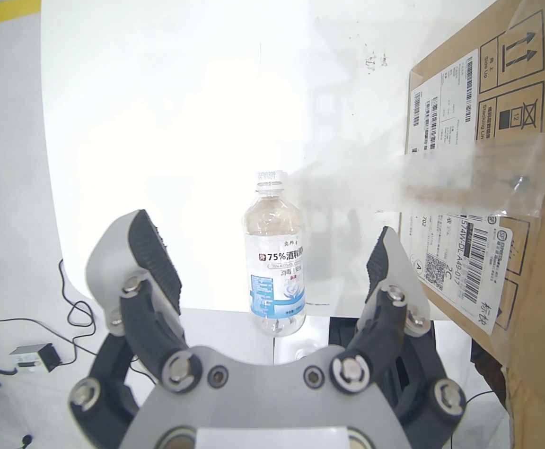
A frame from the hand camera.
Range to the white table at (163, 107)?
roughly 25.5 cm
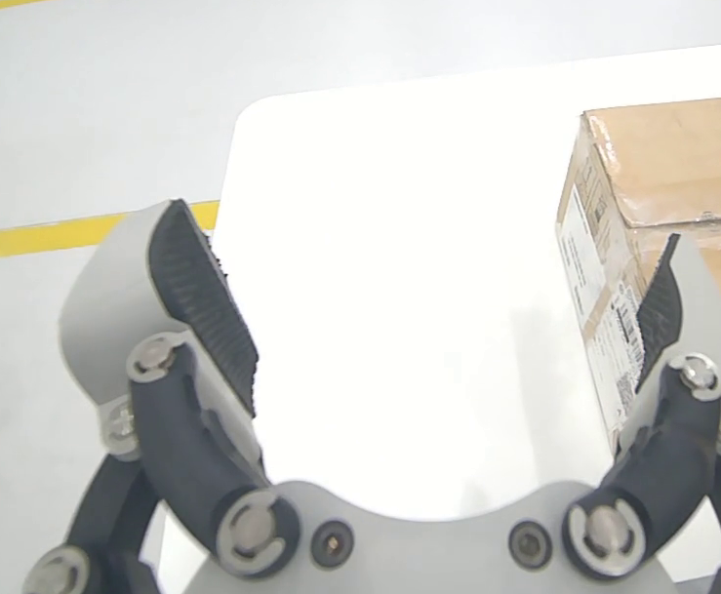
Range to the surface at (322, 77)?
roughly 155.5 cm
